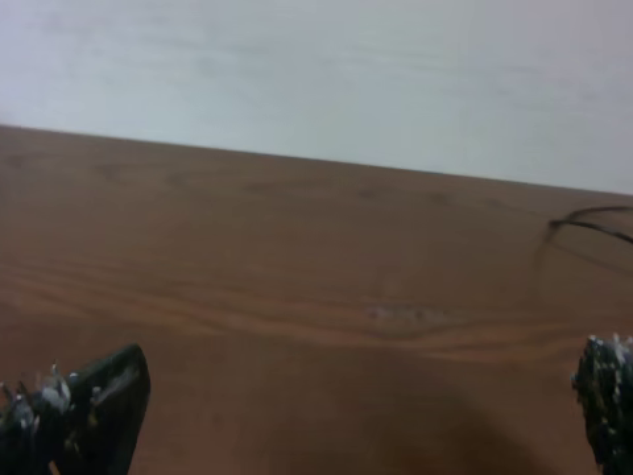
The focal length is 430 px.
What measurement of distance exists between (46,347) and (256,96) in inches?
15.55

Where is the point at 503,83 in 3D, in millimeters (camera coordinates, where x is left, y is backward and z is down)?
(-241, -530, -198)

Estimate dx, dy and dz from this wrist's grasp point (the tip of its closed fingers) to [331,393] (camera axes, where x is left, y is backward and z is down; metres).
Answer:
(-0.002, -0.195, 0.071)

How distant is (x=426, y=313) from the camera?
1.175 feet

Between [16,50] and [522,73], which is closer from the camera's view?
[522,73]

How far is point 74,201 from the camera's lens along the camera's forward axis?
0.49 m

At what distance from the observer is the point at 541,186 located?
1.928 ft

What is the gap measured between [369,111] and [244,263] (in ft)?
0.95

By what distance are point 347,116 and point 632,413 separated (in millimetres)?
546

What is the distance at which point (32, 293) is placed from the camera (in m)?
0.36

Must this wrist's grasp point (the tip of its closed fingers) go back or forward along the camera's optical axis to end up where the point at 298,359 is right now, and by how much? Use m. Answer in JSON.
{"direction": "forward", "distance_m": 0.219}

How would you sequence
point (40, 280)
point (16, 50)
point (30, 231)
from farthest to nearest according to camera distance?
point (16, 50) → point (30, 231) → point (40, 280)

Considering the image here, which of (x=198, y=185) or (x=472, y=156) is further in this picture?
(x=472, y=156)

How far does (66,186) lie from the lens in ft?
1.71

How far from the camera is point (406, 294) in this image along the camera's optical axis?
378 mm

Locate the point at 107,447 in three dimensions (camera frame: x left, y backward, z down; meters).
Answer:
(0.041, -0.088, 0.041)

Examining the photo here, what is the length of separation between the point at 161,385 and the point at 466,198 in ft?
1.37

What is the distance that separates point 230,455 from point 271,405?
1.54 inches

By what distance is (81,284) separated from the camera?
37.5cm

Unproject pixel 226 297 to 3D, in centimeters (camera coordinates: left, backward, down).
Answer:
(7.5, -36.8, 5.0)

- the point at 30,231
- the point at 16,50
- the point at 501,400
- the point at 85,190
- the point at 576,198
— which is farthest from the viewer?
the point at 16,50

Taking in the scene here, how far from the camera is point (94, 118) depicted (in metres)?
0.64

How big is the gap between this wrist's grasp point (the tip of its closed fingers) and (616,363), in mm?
53

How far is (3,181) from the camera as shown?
523mm

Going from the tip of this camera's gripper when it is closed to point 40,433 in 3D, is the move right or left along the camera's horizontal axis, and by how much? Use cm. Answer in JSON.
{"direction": "left", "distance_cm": 5.0}

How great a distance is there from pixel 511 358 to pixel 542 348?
3.2cm
